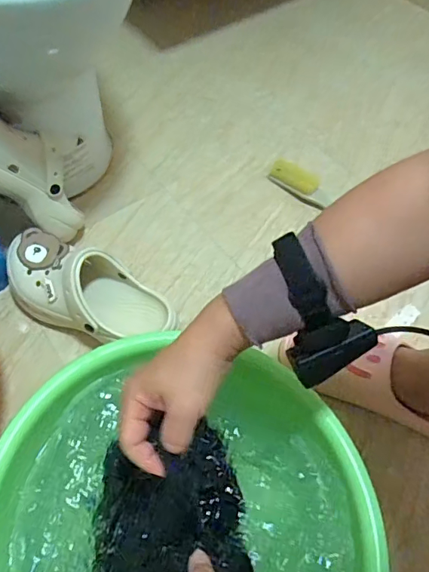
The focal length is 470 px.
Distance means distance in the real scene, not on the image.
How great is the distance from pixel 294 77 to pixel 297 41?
0.348 ft

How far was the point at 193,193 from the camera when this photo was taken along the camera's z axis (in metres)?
0.814

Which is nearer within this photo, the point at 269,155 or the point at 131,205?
the point at 131,205

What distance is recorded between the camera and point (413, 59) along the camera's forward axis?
4.275ft

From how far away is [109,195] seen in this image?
2.564ft

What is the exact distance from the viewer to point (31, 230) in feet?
2.120

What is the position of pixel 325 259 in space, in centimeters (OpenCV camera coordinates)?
(8.4, -2.1, 36.5)

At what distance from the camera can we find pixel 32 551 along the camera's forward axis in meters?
0.453

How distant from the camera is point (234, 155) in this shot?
2.846 ft

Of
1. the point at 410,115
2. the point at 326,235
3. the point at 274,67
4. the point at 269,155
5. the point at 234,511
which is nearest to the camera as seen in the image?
the point at 326,235

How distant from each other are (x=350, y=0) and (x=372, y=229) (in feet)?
3.347

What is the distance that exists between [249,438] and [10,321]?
375 millimetres

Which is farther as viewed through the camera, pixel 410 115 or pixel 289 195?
pixel 410 115

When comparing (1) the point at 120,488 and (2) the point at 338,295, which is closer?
(2) the point at 338,295

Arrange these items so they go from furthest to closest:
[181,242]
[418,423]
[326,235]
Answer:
[181,242] → [418,423] → [326,235]

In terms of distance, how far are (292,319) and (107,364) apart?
0.230 metres

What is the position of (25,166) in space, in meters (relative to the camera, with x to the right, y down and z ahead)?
(-0.252, -0.159, 0.594)

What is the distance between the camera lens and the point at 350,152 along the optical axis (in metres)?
0.895

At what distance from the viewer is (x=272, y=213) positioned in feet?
2.644

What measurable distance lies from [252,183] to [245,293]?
494mm

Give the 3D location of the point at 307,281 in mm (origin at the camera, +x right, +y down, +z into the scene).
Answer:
(71, -4, 369)

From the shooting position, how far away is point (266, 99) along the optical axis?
0.955 m

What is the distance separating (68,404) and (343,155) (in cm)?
67.1
